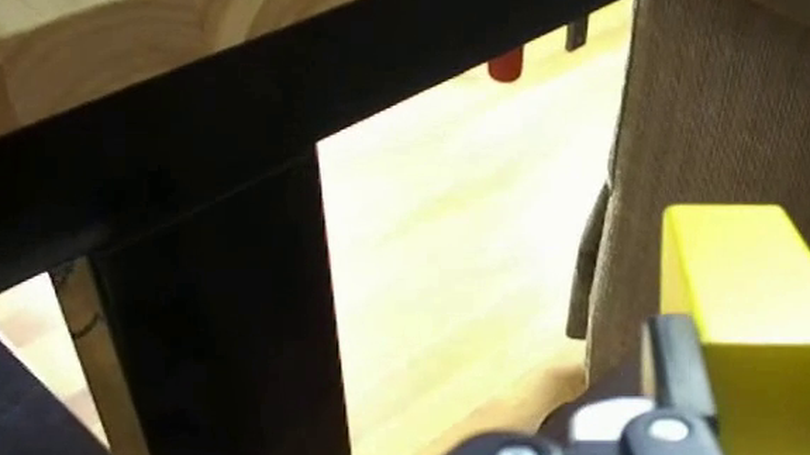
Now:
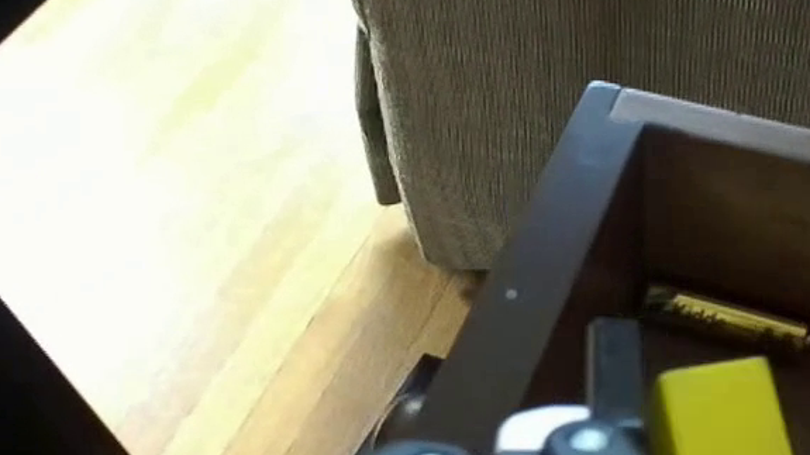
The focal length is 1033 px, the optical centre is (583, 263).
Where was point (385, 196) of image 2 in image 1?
[574, 329]
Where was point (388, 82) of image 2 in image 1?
[612, 233]
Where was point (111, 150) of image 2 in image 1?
[370, 220]
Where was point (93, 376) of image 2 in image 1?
hidden
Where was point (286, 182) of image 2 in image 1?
[496, 292]
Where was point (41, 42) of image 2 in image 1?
hidden
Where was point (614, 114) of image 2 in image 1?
hidden
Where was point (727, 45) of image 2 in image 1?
out of view
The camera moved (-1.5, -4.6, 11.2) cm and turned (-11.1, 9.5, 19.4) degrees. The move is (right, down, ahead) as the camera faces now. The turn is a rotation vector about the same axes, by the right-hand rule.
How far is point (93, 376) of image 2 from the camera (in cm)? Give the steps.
In image 1: hidden, so can't triangulate
Depth ≈ 94.5 cm
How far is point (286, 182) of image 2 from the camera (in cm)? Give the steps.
In image 1: (496, 292)
Lens distortion: small
Corrected for the turn = (496, 292) rotated by (11.1, -9.5, -19.4) degrees = (301, 150)
Disparity in y = 150 − 182 = -32 px
Pixels from centre = 150 − 263 = -113 px
Depth = (focal length × move down − pixels from centre × move ahead) ÷ disparity = (1033 × (-4.6) − (-113) × 11.2) ÷ (-32) = (-4751.8 − (-1265.6)) ÷ (-32) = -3486.2 ÷ (-32) = 108.9 cm
